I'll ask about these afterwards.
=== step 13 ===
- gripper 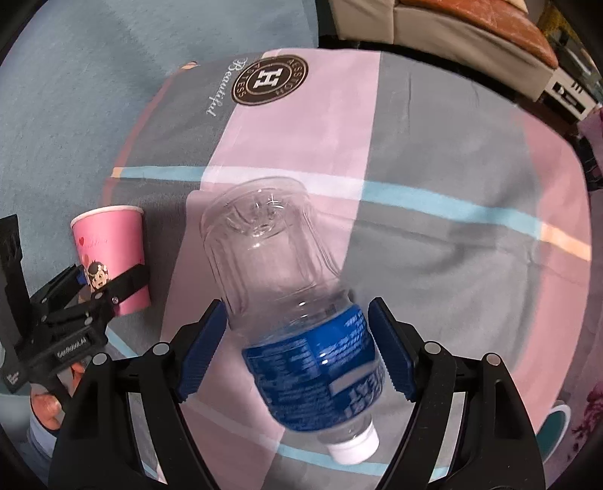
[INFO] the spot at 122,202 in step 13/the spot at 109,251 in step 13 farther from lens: The spot at 122,202 in step 13
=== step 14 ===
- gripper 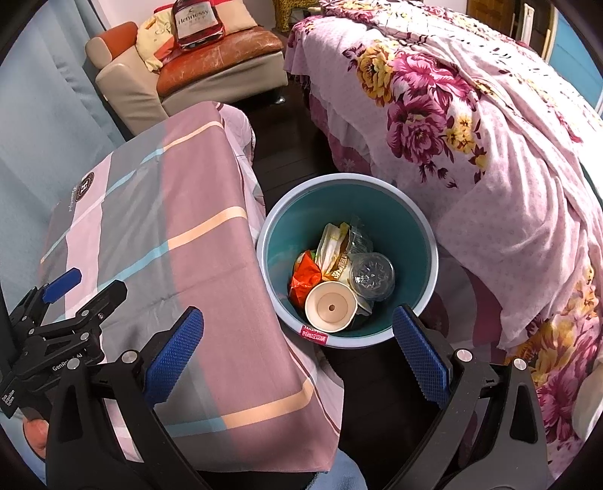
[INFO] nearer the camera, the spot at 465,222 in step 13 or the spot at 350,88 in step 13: The spot at 465,222 in step 13
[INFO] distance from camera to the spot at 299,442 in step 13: 5 inches
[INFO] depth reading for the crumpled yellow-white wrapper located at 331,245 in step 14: 16 inches
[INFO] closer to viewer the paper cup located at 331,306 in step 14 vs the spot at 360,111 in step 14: The paper cup located at 331,306 in step 14
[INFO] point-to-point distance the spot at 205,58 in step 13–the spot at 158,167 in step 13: 11 inches
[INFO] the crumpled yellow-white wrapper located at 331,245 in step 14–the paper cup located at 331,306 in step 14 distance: 5 inches
